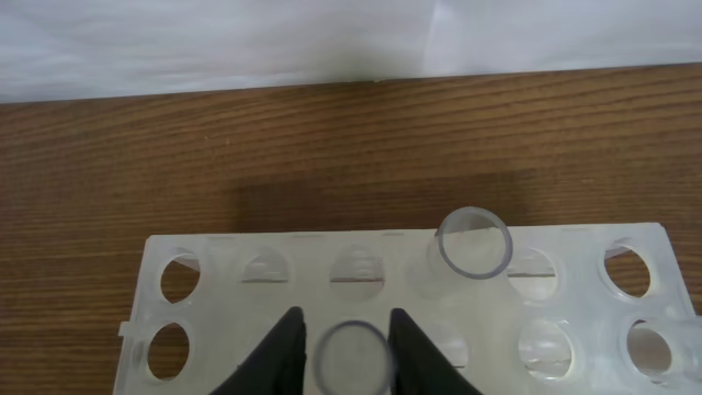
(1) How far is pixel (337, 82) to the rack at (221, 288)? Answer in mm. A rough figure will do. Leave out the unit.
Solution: 189
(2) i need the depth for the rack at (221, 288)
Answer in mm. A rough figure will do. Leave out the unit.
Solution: 123
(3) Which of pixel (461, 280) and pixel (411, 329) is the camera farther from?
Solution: pixel (461, 280)
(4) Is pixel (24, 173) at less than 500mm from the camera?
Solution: yes
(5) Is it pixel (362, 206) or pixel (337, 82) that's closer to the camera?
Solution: pixel (362, 206)
